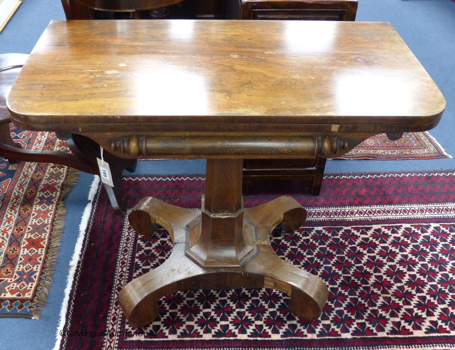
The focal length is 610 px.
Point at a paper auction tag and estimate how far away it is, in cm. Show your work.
Position in the image: (105, 172)
Edges: (98, 158), (111, 186)
Size in pixels = √((111 − 98)² + (186 − 158)²) = 31 px
Physical size ≈ 7.3 cm
Distance from the camera = focal length × physical size / size in pixels = 610 × 7.3 / 31 = 143.6 cm
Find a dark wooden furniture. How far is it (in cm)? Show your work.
Position in the image: (224, 125)
Edges: (20, 125), (437, 122)
Size in pixels = √((437 − 20)² + (125 − 122)²) = 417 px
Physical size ≈ 85.0 cm
Distance from the camera = focal length × physical size / size in pixels = 610 × 85.0 / 417 = 124.3 cm
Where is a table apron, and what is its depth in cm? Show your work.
Position in the image: (228, 146)
Edges: (58, 135), (372, 135)
Size in pixels = 372 − 58 = 314 px
Physical size ≈ 61.2 cm
Distance from the camera = focal length × physical size / size in pixels = 610 × 61.2 / 314 = 118.9 cm
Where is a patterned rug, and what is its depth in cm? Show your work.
Position in the image: (398, 148)
Edges: (336, 158), (440, 146)
Size in pixels = √((440 − 336)² + (158 − 146)²) = 105 px
Physical size ≈ 35.4 cm
Distance from the camera = focal length × physical size / size in pixels = 610 × 35.4 / 105 = 205.7 cm
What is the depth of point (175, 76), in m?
1.22
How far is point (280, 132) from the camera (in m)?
1.17
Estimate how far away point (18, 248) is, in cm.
166.1
